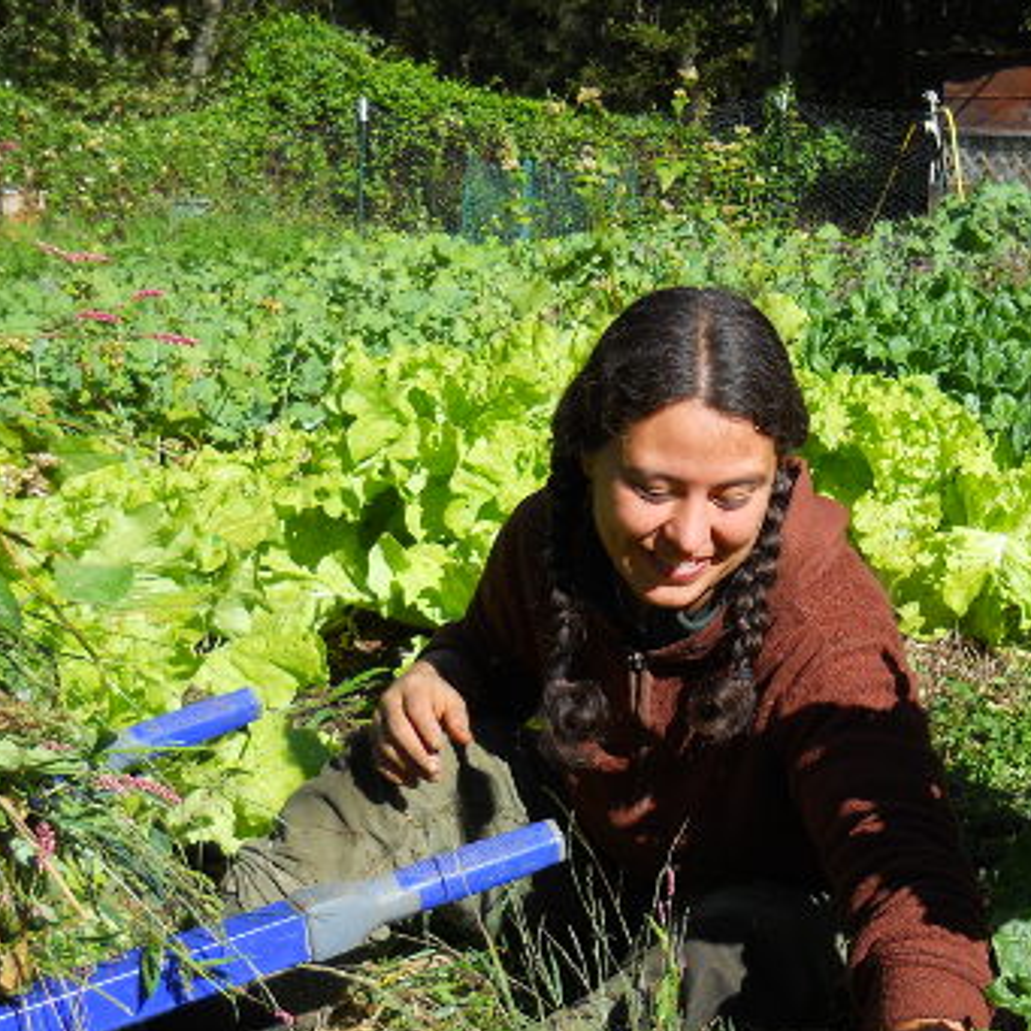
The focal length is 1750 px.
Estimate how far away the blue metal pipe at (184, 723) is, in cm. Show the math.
Endpoints: (107, 753), (260, 703)
True span: about 25.2 cm
Span in pixels = sqrt((260 - 107)^2 + (753 - 703)^2) = 161 px
Depth = focal length * true span / span in pixels = 1750 * 25.2 / 161 = 273.9 cm
